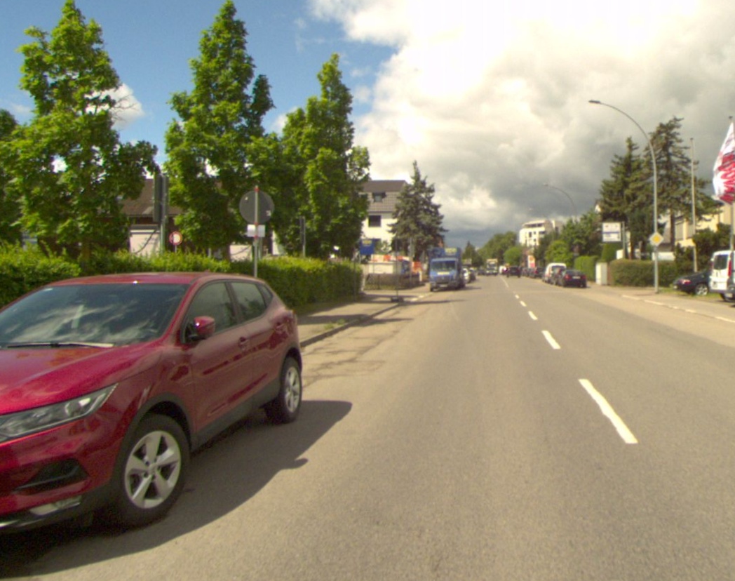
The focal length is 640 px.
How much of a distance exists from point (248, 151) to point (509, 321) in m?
8.45

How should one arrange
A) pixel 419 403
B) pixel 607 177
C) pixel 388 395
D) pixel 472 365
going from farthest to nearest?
pixel 607 177 > pixel 472 365 > pixel 388 395 > pixel 419 403

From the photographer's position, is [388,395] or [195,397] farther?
[388,395]

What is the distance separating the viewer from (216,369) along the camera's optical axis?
5.35 m

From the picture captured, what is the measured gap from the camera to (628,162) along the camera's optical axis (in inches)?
1960

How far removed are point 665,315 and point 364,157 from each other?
558 inches

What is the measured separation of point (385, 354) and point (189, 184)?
7950mm

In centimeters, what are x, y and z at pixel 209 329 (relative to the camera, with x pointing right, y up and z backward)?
(-124, -31, -564)

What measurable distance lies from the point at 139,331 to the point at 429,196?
202ft

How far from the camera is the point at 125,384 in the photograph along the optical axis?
4.40 m

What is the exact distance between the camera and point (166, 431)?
4636mm

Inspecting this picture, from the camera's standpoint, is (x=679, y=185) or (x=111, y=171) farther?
(x=679, y=185)

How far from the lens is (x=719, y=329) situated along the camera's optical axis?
48.1 ft

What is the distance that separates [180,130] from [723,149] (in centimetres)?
2220

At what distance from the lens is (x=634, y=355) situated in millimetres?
10874

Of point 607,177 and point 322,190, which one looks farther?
point 607,177

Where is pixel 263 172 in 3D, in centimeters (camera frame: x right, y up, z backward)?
(-252, 306, -1731)

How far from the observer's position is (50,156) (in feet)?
40.3

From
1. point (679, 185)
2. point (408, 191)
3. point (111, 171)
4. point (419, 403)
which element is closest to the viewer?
point (419, 403)

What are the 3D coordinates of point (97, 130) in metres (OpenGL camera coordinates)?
(-4.30, 2.66, -11.60)

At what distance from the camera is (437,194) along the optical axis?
224 feet

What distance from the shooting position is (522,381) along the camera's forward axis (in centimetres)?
901

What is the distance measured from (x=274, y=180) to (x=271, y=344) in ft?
39.3
